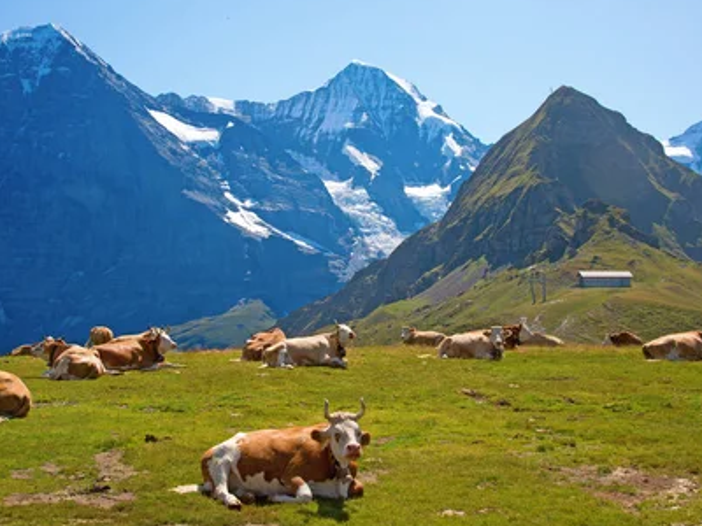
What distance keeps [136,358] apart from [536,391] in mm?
16420

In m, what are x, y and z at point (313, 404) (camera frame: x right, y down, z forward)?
(-1.17, 4.37, 25.52)

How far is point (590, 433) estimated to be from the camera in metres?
21.8

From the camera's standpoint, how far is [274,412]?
2374 centimetres

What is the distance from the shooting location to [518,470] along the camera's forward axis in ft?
58.1

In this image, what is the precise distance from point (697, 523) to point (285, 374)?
19772 mm

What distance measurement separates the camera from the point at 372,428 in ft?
73.1

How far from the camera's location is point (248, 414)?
23546mm

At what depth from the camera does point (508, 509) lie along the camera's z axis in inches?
591

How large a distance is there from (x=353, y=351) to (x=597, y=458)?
24.3 m

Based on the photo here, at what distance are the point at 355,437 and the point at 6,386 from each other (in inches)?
485

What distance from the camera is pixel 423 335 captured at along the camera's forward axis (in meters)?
49.2

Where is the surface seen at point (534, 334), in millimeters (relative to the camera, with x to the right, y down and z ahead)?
(11200, 4358, 50592)

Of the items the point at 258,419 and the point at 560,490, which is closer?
the point at 560,490

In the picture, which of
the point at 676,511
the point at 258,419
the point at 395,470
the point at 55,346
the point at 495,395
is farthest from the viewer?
the point at 55,346

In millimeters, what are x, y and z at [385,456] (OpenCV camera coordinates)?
(781, 4438, 18930)

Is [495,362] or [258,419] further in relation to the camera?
[495,362]

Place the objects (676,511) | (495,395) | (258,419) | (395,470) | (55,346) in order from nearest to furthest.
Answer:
(676,511) → (395,470) → (258,419) → (495,395) → (55,346)

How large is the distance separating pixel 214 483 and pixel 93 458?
13.7ft

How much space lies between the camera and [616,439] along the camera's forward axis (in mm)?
21136

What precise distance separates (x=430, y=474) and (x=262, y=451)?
3734mm

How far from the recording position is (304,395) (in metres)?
27.4

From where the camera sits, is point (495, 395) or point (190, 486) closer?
point (190, 486)
